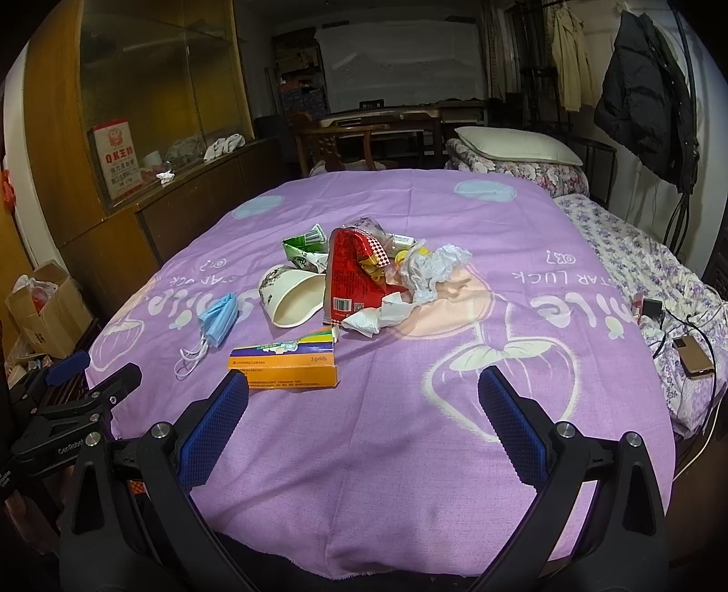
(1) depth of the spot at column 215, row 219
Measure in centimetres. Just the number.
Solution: 80.9
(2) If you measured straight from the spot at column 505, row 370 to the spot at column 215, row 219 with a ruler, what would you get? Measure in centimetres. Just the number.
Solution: 90.4
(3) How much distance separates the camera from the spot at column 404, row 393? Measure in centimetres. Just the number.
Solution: 23.6
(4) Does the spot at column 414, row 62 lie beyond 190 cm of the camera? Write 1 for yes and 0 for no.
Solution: 1
